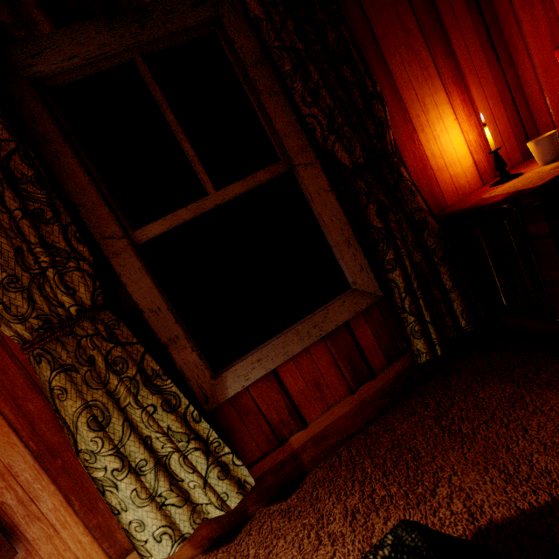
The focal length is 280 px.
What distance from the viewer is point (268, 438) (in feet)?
4.62

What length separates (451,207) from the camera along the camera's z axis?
159cm

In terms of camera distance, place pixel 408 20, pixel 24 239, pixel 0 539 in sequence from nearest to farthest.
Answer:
pixel 24 239 → pixel 0 539 → pixel 408 20

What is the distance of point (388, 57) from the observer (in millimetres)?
1516

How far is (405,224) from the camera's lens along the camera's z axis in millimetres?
1407

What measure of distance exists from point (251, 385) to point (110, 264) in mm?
853

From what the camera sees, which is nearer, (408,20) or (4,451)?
(4,451)

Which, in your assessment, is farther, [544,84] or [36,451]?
[544,84]

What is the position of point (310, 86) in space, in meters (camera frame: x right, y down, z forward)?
(0.14, -0.86, 1.24)

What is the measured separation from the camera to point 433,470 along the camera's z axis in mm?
1162

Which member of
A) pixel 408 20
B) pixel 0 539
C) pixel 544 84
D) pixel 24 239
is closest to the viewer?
pixel 24 239

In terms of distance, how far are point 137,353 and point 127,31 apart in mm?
1345

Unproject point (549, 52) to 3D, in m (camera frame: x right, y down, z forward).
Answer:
(1.52, -1.28, 1.58)

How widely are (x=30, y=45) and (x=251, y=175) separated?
3.17ft

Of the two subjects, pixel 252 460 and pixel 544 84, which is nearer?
pixel 252 460

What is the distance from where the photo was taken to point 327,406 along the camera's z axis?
1.48 metres

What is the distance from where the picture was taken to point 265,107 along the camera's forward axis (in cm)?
135

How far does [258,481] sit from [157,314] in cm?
98

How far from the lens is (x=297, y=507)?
1315 millimetres

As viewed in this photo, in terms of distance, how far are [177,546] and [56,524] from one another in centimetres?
53

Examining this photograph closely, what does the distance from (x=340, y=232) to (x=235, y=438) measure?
1.15 meters

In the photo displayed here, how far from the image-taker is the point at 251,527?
1335mm

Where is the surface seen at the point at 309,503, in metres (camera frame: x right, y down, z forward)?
(0.14, 1.04, 1.30)
